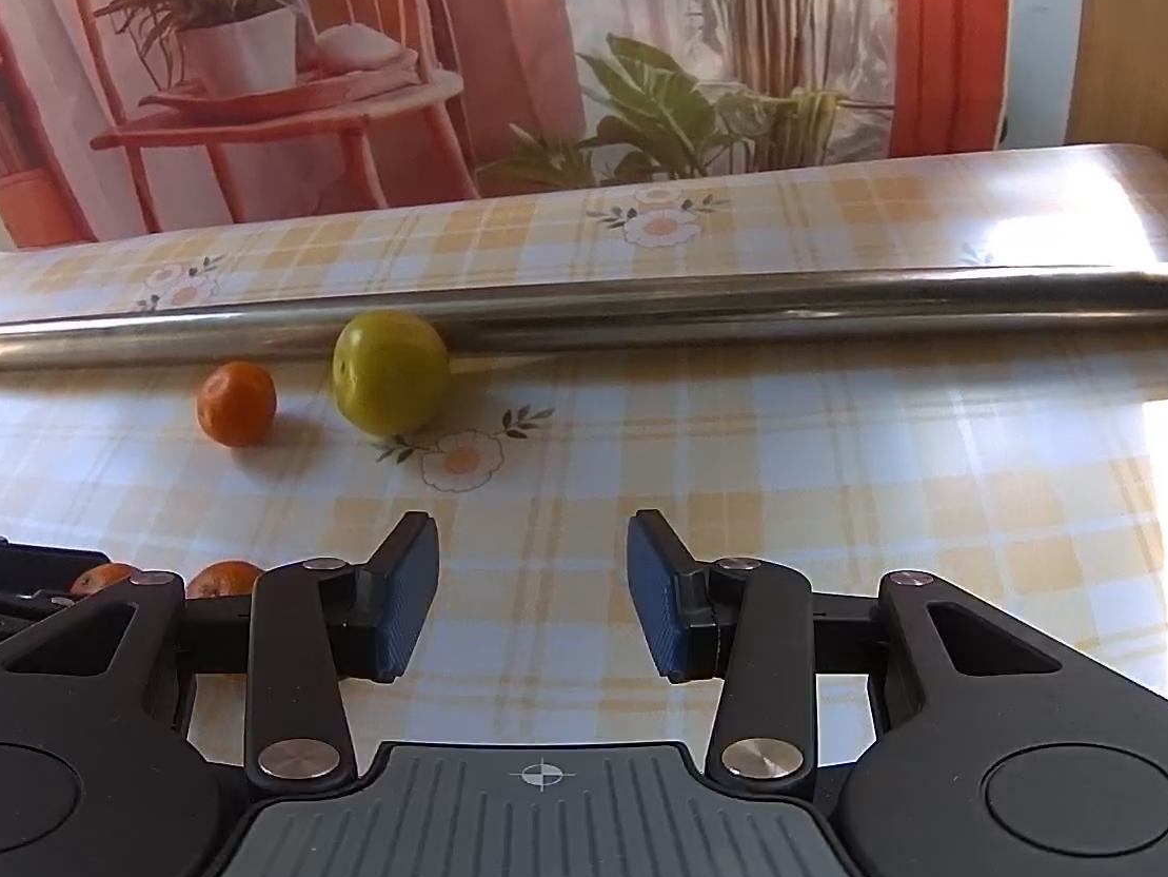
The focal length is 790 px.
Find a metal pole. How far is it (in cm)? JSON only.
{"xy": [740, 308], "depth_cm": 29.4}
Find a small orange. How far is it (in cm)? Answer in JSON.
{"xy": [238, 398], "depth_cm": 30.2}
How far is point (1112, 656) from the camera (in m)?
0.172
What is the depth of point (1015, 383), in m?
0.259
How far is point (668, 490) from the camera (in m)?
0.261
